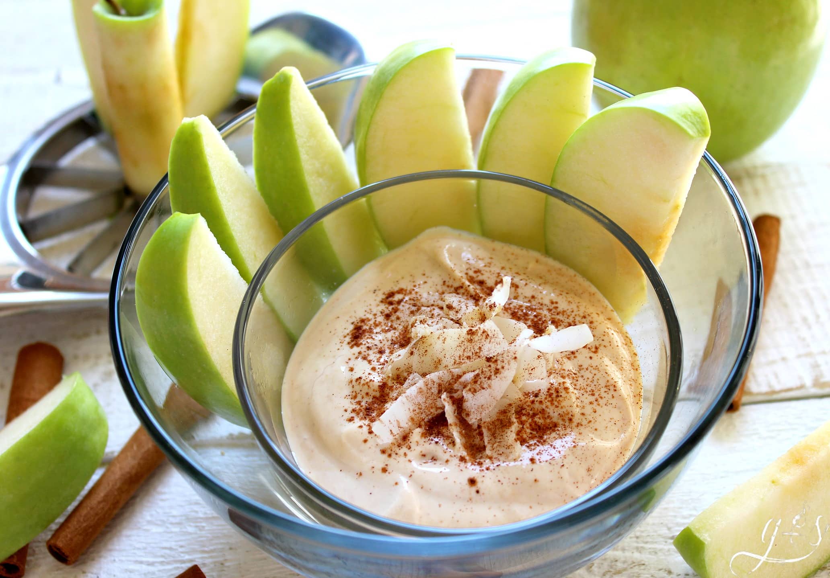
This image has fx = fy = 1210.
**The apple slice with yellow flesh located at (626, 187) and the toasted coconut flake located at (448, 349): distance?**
0.070 metres

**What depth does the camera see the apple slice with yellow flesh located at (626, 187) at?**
0.346 metres

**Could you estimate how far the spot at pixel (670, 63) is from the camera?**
0.420 metres

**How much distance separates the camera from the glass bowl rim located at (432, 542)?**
0.281 metres

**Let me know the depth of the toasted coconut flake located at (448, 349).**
0.333 metres

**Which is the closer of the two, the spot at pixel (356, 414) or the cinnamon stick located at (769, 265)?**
the spot at pixel (356, 414)

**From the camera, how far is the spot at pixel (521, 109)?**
0.356 metres

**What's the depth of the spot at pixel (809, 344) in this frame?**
0.403 metres

